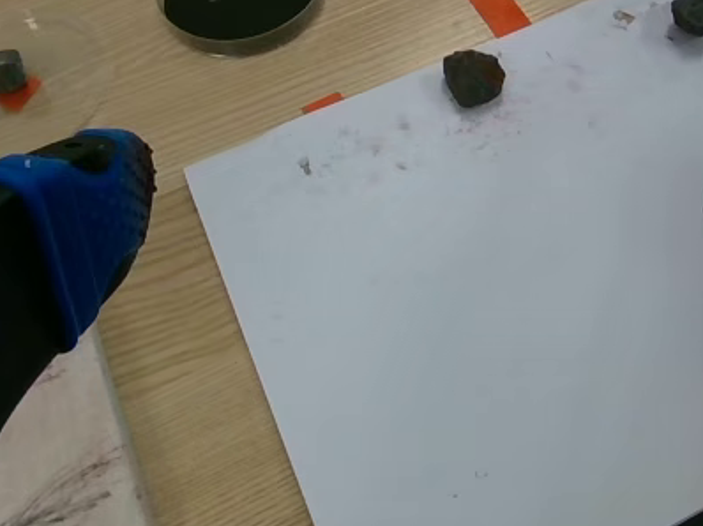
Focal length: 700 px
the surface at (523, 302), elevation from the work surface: 0.0 cm
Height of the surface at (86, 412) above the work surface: 1.6 cm
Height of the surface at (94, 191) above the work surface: 18.7 cm
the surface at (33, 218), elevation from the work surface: 19.3 cm
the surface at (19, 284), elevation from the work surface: 19.0 cm
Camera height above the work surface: 26.6 cm
